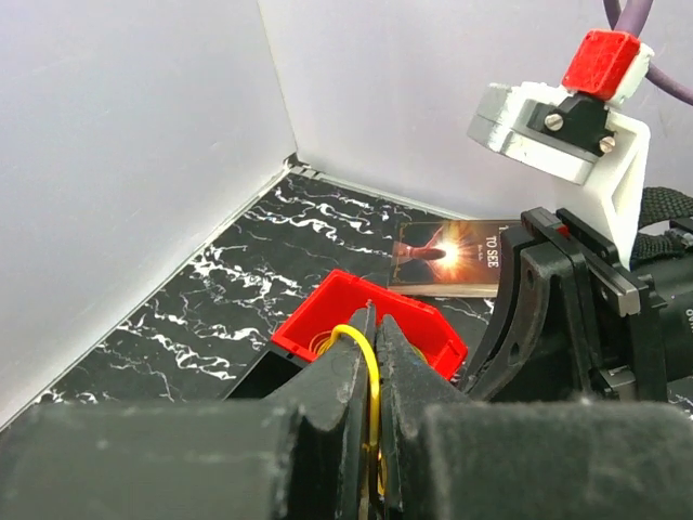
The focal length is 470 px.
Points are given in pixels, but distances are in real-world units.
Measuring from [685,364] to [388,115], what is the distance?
2.020 feet

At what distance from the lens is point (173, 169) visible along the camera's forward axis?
71.3 cm

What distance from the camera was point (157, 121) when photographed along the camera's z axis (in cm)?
67.1

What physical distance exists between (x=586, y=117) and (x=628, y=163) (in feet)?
0.070

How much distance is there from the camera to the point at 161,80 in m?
0.659

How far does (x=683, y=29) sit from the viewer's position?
0.431 metres

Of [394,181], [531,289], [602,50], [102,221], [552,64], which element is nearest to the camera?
[602,50]

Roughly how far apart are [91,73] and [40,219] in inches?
7.34

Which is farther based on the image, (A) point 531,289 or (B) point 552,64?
(B) point 552,64

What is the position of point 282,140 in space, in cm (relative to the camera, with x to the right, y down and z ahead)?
(-11.7, -22.1, 87.9)

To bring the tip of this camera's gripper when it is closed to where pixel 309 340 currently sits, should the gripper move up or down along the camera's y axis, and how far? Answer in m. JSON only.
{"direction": "down", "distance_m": 0.075}

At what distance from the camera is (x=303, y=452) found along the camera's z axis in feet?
0.132

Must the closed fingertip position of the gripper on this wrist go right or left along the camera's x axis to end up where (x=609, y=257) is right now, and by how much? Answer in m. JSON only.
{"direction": "right", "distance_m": 0.083}

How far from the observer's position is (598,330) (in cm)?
16.9

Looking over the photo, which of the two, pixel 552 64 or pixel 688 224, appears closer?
pixel 688 224

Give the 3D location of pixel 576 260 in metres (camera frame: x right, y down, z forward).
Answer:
(0.081, 0.000, 0.158)

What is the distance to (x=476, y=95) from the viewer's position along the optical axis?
1.998 feet

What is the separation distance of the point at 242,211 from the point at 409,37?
0.394 metres

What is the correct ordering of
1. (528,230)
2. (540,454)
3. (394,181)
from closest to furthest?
(540,454) → (528,230) → (394,181)

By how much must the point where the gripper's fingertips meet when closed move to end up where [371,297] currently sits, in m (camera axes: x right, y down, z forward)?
(0.022, 0.025, 0.402)

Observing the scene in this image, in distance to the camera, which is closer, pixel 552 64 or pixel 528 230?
pixel 528 230

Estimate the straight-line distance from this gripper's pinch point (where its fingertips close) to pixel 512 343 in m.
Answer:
0.072

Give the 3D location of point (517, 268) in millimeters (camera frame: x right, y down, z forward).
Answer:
(71, 3, 189)

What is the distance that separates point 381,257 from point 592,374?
1.696 feet

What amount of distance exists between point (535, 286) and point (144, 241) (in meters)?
0.654

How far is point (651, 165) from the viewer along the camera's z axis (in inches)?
20.84

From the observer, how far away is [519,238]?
0.629 ft
